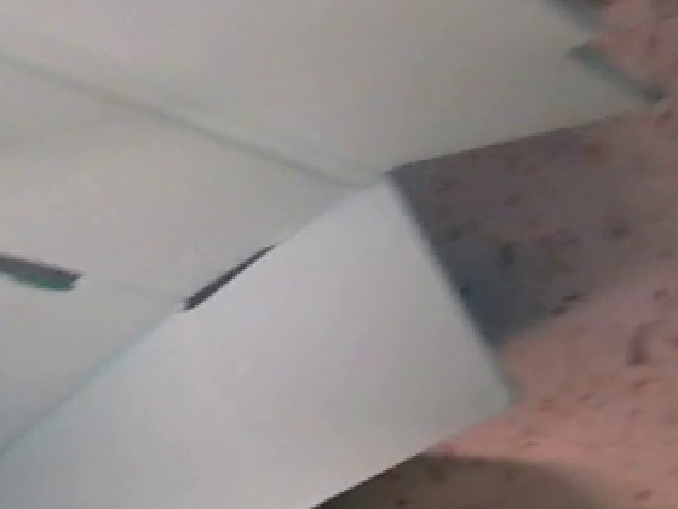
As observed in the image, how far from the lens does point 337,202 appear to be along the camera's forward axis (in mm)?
129

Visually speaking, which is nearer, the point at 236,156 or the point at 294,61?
the point at 294,61

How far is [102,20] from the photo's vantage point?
8.5cm

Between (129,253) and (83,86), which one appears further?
(129,253)

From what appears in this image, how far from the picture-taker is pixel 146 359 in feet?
0.519

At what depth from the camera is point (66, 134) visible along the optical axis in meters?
0.106

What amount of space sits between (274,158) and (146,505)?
8.1 centimetres

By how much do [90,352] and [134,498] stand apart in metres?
0.029

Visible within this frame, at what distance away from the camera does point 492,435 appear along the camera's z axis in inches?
5.78

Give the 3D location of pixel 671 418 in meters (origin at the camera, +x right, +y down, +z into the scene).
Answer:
(0.047, 0.023, 0.131)

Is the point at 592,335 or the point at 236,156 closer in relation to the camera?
the point at 236,156

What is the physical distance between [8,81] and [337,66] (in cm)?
3.3

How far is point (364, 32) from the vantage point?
85 mm

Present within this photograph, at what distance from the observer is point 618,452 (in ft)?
0.443

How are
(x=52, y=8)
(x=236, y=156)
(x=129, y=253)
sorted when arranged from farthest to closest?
(x=129, y=253) → (x=236, y=156) → (x=52, y=8)

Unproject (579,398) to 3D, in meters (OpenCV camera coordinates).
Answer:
(0.036, 0.021, 0.139)

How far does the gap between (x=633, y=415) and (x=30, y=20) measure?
0.096 m

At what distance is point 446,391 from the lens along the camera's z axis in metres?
0.126

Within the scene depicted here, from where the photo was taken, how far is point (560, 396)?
5.55 inches

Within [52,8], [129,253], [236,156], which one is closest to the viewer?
[52,8]

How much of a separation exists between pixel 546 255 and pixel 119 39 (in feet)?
0.258

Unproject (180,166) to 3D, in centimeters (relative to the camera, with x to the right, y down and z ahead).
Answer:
(-1.9, -1.0, 11.5)
